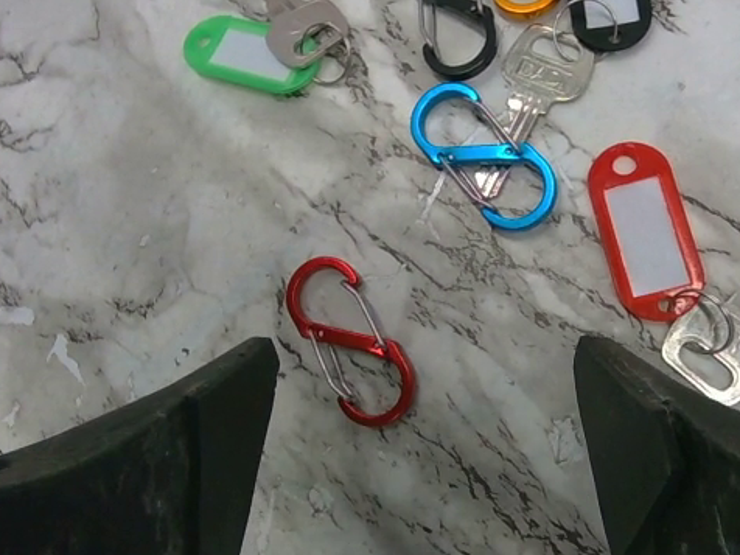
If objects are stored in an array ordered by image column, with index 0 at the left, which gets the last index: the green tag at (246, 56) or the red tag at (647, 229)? the red tag
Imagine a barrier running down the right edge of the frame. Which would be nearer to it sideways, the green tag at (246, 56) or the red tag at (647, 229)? the red tag
